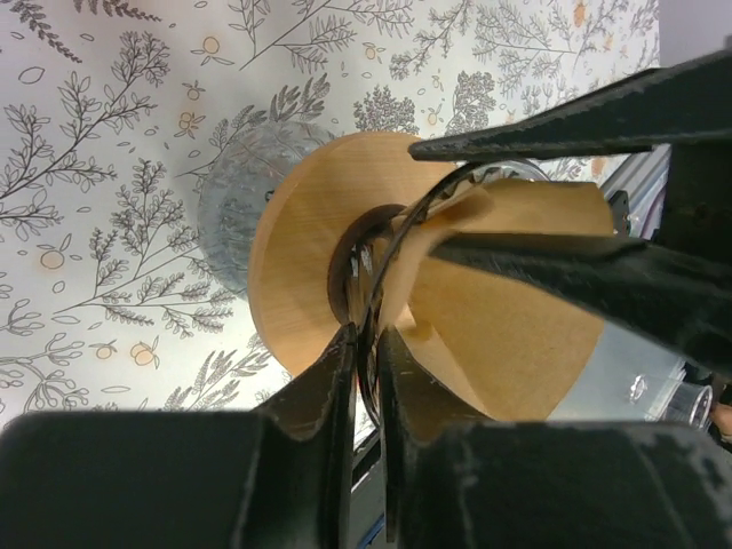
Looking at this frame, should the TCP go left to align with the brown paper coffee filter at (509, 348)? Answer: Nope.
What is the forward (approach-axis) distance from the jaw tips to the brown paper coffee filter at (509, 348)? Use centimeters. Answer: 0.6 cm.
